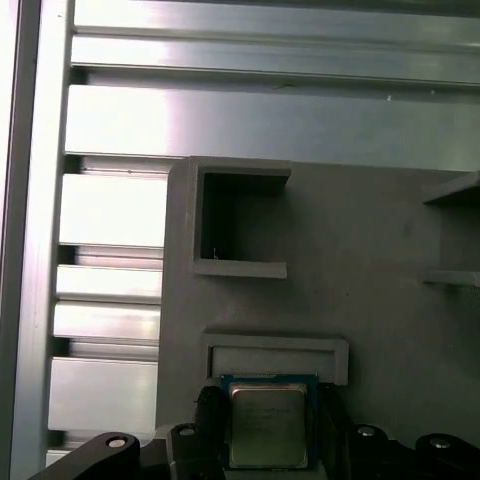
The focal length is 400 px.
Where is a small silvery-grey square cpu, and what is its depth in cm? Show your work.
Location: (269, 410)
Edges: (231, 426), (305, 426)
Span in pixels = 305 - 231 = 74 px
Real span ~ 2.6 cm
Distance = focal length * real span / span in pixels = 400 * 2.6 / 74 = 14.1 cm
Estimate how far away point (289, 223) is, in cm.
16.6
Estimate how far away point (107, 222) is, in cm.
17.3
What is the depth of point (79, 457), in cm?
9.6
